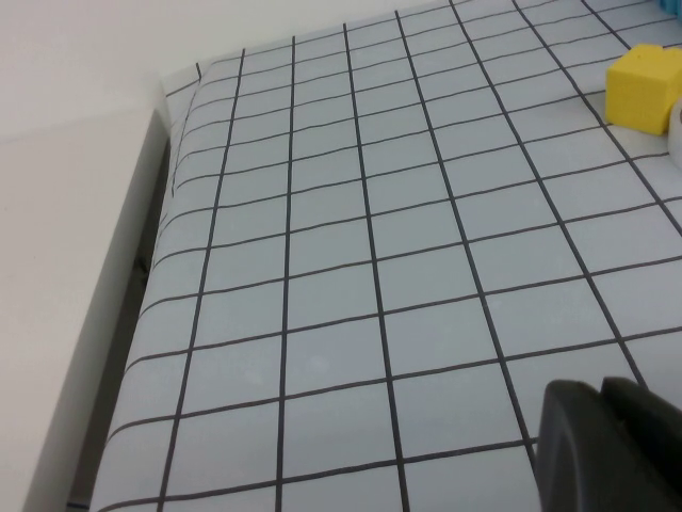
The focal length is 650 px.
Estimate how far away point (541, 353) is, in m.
0.269
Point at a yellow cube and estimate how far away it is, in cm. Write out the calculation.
Position in the image: (642, 88)
Edge pixels: (643, 44), (643, 132)
Span in the image = 132 - 44 = 88 px
True span ≈ 5.1 cm
Depth = focal length * true span / span in the image = 650 * 5.1 / 88 = 37.7 cm
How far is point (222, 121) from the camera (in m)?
0.498
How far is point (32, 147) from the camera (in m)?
0.620
